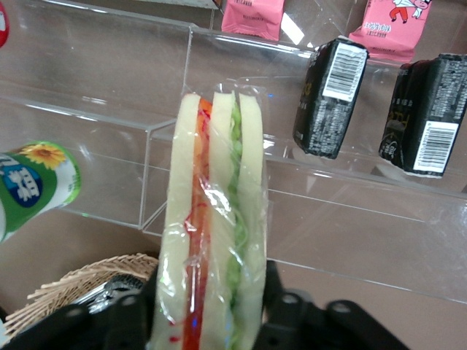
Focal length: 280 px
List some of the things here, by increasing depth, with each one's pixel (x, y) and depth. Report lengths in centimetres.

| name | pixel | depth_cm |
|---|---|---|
| green chip can | [36, 178] | 17.0 |
| black snack package | [335, 73] | 17.3 |
| black snack package | [427, 107] | 17.4 |
| pink snack packet | [390, 29] | 23.1 |
| pink snack packet | [261, 18] | 24.3 |
| clear acrylic display shelf | [107, 86] | 30.8 |
| wicker basket | [51, 297] | 41.2 |

